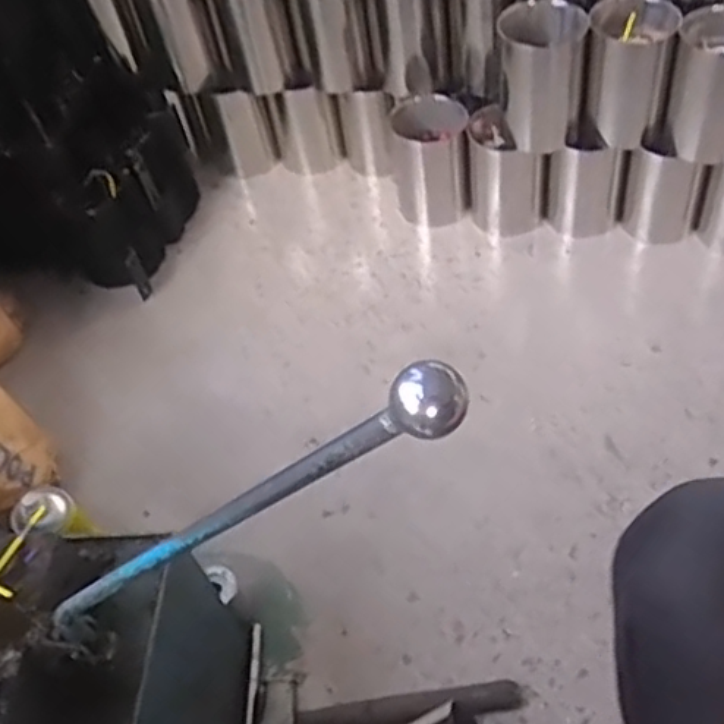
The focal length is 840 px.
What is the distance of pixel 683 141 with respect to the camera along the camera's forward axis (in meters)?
1.219

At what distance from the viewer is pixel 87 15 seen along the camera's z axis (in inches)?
56.06

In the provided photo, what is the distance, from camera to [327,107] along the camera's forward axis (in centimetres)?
147.9

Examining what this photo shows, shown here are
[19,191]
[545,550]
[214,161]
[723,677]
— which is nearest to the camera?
[723,677]

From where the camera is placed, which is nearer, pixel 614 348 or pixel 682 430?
pixel 682 430

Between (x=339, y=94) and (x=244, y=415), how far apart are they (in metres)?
0.586

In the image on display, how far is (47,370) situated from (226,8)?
2.012 feet

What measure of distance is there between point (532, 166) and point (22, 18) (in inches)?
29.56

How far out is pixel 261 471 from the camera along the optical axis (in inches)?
46.39

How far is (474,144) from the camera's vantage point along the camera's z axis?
1.319 meters

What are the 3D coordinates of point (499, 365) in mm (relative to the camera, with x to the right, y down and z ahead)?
(199, 6, 1201)

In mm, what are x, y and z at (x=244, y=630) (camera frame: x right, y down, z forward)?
(-133, 306, 942)

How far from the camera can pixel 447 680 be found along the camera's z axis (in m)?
0.891

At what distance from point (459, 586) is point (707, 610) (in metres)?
0.535

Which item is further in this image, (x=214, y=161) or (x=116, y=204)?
(x=214, y=161)

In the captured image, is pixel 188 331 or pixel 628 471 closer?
pixel 628 471

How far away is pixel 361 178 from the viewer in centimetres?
154.2

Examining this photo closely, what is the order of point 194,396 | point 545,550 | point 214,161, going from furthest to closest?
1. point 214,161
2. point 194,396
3. point 545,550

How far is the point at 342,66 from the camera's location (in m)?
1.413

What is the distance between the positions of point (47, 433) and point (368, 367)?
44.3 cm

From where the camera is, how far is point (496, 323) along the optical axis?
1259 mm

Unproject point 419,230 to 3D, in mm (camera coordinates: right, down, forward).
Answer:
(100, -216, 1428)

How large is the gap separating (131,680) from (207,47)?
3.508 feet
